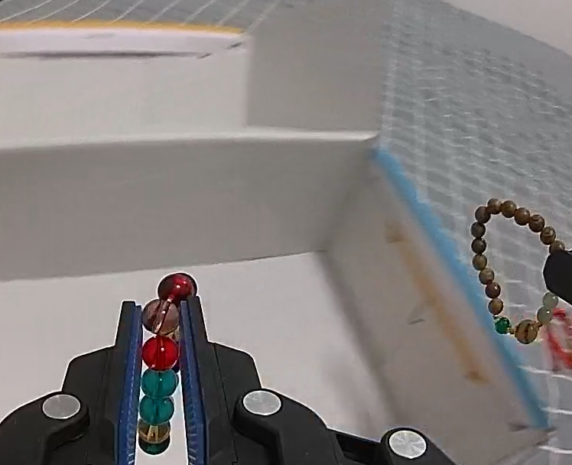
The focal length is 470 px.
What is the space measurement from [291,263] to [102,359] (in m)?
0.304

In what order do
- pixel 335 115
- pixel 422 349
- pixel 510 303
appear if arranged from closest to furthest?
pixel 422 349 → pixel 335 115 → pixel 510 303

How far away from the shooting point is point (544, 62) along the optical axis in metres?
1.000

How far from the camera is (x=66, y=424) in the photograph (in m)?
0.066

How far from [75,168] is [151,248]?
9.5 cm

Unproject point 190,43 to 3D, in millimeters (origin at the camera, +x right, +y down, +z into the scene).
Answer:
(-97, -207, 478)

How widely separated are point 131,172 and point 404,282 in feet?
0.632

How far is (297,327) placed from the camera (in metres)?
0.350

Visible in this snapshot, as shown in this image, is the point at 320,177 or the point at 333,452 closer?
the point at 333,452

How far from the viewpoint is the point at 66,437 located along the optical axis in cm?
6.6

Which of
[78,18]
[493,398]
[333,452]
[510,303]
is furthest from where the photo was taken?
[78,18]

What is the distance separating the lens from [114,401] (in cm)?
7.8

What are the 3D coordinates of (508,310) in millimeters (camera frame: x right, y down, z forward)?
(228, 78, 433)

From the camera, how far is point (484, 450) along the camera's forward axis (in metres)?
0.247

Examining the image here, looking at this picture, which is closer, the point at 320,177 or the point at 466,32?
the point at 320,177

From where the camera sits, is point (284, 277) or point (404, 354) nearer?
point (404, 354)

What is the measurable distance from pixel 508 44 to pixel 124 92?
0.972 meters

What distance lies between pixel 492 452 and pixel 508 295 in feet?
0.795

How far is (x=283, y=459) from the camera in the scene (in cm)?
6.6

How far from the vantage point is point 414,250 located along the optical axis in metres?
0.301

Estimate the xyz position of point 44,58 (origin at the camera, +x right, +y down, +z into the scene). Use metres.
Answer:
(-0.236, -0.177, 0.404)

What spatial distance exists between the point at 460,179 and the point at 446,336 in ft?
1.178

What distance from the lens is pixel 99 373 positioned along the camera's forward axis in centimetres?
8.5
